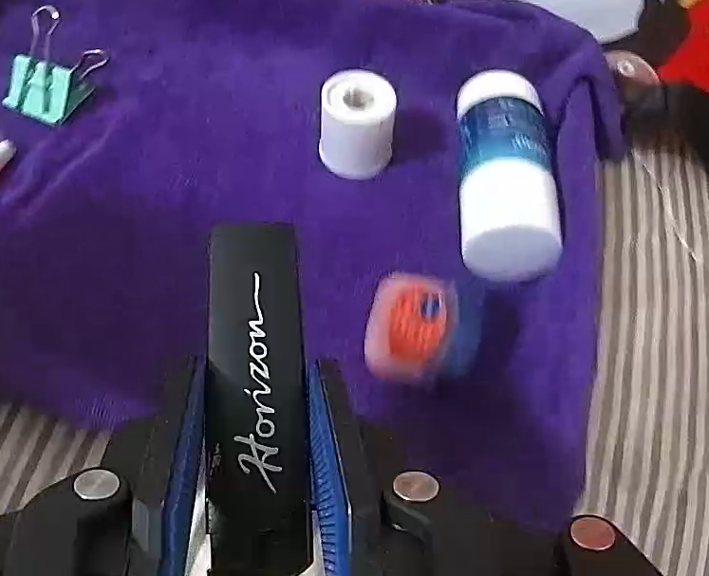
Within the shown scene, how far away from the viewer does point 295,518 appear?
108mm

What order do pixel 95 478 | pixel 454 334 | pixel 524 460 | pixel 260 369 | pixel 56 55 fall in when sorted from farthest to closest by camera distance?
pixel 56 55
pixel 454 334
pixel 524 460
pixel 260 369
pixel 95 478

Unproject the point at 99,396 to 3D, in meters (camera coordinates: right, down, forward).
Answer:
(-0.068, 0.031, 0.147)

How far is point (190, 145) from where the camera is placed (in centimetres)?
23.3

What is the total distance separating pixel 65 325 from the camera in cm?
19.1

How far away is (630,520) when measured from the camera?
6.86 inches

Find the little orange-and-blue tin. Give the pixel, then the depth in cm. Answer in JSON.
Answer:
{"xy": [420, 325], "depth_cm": 17.9}

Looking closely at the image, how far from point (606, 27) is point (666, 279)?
11.5 centimetres

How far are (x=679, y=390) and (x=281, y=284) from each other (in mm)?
164

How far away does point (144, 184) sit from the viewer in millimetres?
223

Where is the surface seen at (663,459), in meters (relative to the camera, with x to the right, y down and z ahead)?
(0.113, 0.063, 0.184)

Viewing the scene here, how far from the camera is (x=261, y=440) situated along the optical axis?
11.1cm

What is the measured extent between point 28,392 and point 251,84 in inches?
6.66

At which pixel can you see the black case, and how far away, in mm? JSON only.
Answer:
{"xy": [251, 387], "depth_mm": 115}

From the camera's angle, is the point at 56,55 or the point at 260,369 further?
the point at 56,55

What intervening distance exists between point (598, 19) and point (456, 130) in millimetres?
88

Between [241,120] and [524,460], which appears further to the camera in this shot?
[241,120]

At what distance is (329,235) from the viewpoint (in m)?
0.216

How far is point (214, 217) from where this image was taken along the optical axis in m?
0.217
